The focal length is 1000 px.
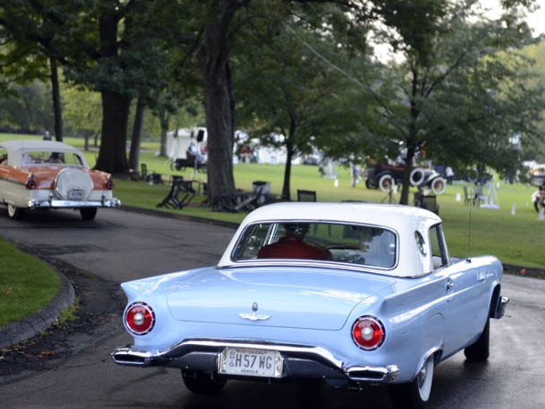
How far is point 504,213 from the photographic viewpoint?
41.1 m

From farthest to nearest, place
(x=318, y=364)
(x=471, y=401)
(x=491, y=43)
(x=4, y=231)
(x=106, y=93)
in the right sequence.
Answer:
(x=106, y=93), (x=491, y=43), (x=4, y=231), (x=471, y=401), (x=318, y=364)

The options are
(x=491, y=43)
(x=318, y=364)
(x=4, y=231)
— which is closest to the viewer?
(x=318, y=364)

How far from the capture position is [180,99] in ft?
155

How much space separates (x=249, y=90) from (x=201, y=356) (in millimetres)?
32669

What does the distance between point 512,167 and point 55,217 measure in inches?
653

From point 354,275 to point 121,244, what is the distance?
39.7ft

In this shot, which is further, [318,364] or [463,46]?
[463,46]

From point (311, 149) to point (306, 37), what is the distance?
4.34 metres

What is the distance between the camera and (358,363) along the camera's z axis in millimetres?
6143

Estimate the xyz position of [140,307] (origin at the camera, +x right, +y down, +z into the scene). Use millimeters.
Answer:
(-894, 696, 6744)

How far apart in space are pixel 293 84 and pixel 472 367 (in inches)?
1155

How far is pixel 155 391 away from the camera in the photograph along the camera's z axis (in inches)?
296

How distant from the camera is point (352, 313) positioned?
6.21 m

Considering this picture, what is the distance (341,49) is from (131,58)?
1016 cm

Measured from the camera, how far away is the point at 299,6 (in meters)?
32.5

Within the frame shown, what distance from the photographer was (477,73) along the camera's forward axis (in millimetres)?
33977

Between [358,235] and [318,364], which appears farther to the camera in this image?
[358,235]

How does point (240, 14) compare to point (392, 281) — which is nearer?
point (392, 281)

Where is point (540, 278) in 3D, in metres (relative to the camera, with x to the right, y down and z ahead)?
(4.61, 1.28, 17.21)

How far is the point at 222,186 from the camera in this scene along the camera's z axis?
32026 mm

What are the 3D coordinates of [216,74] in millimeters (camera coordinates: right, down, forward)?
(-1758, -4098, 31337)

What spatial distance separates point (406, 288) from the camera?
22.1 ft
